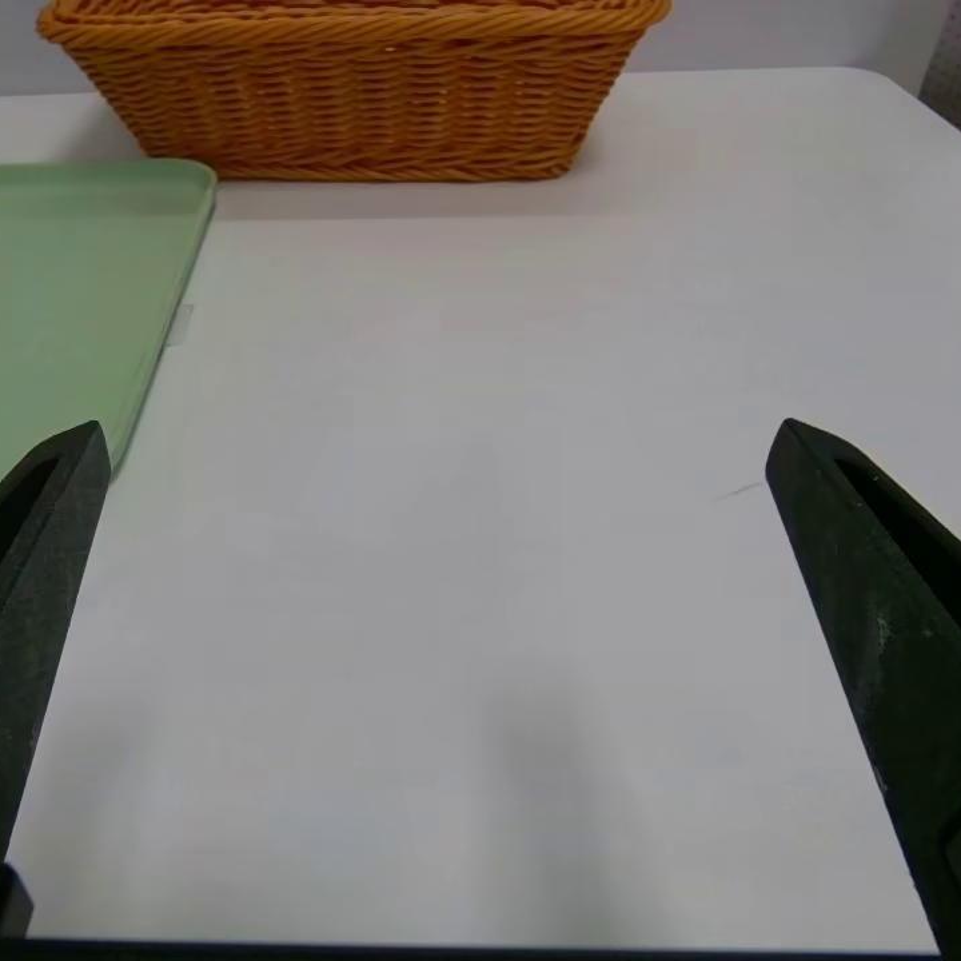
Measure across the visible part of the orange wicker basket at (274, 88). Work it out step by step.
Actual size ≈ 24.0 cm
Edges: (99, 90), (607, 90)
Size in pixels = 607 − 99 = 508 px
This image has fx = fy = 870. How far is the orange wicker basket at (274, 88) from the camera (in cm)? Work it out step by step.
Depth = focal length × actual size ÷ size in pixels = 870 × 24.0 ÷ 508 = 41.1 cm
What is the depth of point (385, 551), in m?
0.252
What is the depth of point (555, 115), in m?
0.406
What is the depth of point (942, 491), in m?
0.261
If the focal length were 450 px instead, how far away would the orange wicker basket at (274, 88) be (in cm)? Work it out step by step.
Depth = focal length × actual size ÷ size in pixels = 450 × 24.0 ÷ 508 = 21.3 cm
